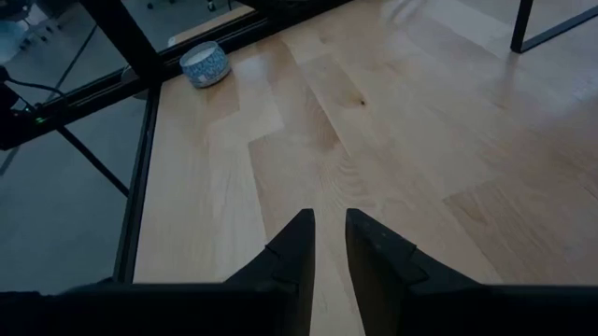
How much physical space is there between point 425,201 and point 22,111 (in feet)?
1.993

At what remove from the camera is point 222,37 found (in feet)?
1.576

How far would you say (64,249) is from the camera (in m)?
1.457

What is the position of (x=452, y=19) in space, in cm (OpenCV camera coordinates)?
(17.9, -17.7, 35.6)

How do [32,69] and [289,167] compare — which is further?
[32,69]

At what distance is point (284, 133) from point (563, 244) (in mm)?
233

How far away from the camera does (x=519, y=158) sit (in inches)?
8.49

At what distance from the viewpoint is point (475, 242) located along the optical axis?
0.618 feet

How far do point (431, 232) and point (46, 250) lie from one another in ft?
6.288

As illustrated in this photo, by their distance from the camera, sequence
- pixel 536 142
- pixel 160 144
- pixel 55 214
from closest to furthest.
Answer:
pixel 536 142 < pixel 160 144 < pixel 55 214

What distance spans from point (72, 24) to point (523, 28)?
5882mm

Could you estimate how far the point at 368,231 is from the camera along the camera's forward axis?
8.4 centimetres

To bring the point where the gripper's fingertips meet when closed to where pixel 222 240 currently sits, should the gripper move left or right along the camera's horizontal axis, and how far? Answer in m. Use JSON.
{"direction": "left", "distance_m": 0.075}

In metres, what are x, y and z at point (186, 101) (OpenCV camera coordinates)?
(-0.161, -0.094, 0.423)

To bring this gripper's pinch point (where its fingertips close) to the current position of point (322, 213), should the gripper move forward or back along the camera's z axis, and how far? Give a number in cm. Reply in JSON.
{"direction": "forward", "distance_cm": 12.7}

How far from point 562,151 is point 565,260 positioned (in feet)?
0.273

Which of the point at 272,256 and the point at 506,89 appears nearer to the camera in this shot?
the point at 272,256

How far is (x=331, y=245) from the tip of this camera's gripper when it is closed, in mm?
114

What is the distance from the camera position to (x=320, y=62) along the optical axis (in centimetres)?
38.2

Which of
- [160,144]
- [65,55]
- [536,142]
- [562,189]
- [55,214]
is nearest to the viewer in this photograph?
[562,189]

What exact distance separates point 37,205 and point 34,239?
0.995 feet

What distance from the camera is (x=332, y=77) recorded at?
35.1cm

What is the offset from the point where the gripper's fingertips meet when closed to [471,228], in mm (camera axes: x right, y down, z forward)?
(99, 20, 85)

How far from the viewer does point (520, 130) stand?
9.08 inches

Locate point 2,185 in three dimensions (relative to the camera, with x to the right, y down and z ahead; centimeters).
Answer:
(-209.8, 11.8, 211.0)

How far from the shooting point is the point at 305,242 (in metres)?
0.077

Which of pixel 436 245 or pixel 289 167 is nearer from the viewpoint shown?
pixel 436 245
